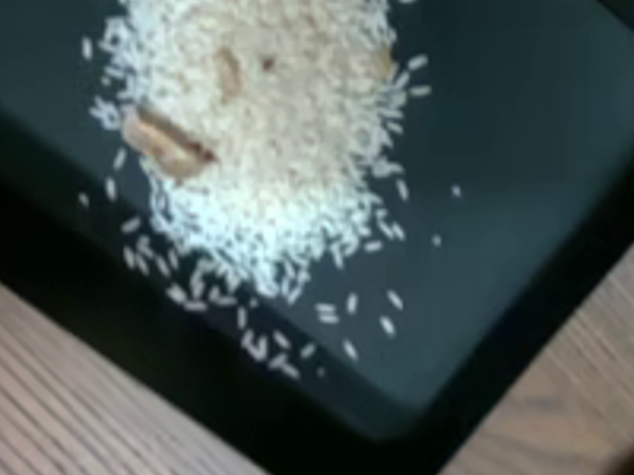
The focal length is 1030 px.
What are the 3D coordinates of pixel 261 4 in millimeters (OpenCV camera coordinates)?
(-16, -74, 341)

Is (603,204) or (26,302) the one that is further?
(26,302)

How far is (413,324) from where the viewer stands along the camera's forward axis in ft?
1.168

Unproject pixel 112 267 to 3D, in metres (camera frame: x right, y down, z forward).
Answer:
(-0.065, 0.010, 0.374)

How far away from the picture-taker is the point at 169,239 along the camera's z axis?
14.45 inches

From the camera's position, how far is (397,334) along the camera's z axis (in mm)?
358

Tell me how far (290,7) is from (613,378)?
0.538ft

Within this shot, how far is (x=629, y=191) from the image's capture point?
0.329 metres

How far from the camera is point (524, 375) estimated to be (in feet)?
1.157

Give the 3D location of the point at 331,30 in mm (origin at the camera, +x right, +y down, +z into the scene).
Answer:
(6, -67, 338)

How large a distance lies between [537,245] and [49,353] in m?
0.171

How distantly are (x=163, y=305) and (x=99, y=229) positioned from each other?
0.033 metres

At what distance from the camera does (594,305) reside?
0.341 m

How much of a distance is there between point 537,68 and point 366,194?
71 mm

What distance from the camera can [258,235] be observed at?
14.19 inches

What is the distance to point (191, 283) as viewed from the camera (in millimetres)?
369

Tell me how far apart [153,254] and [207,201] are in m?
0.027

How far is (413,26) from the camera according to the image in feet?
1.090

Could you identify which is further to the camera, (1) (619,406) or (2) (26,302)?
(2) (26,302)
